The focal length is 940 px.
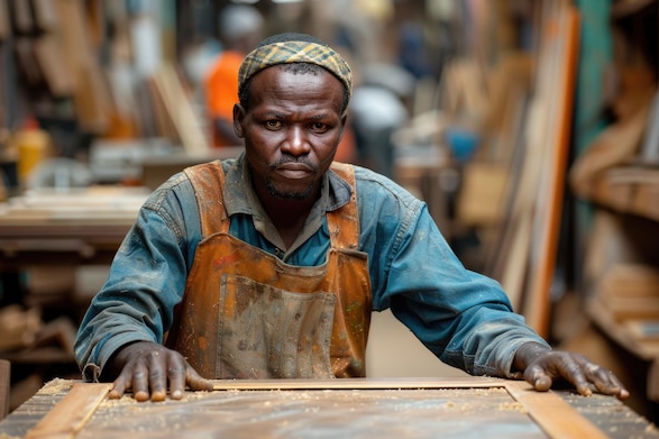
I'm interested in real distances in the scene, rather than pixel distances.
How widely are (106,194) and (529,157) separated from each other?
2739mm

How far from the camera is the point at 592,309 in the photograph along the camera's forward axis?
4966mm

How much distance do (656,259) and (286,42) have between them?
10.2ft

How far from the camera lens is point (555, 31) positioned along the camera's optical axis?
5.95m

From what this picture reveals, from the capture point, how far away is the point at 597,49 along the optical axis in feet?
18.3

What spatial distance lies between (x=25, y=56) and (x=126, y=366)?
5833 mm

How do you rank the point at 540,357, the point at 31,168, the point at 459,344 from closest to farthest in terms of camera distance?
the point at 540,357 < the point at 459,344 < the point at 31,168

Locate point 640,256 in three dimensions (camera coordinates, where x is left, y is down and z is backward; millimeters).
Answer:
(-1646, 196, -5002)

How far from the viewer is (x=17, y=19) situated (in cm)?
715

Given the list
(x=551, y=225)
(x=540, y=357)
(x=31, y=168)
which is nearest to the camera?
(x=540, y=357)

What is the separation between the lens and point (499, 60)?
1037cm

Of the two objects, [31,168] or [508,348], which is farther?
[31,168]

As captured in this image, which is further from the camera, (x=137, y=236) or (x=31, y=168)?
(x=31, y=168)

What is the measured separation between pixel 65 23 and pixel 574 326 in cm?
558

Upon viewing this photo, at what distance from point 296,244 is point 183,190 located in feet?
1.15

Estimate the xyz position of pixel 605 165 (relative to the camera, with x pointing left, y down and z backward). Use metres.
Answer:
(-1.49, -0.29, -5.08)

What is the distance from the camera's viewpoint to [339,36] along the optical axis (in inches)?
679

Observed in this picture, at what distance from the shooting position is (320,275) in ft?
8.58

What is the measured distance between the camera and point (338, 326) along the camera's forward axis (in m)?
2.68

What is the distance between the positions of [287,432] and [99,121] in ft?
24.4

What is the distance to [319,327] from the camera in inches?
105

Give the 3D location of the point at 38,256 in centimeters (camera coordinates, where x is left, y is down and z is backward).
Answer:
(121, 15, -390)

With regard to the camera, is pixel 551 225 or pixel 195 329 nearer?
pixel 195 329
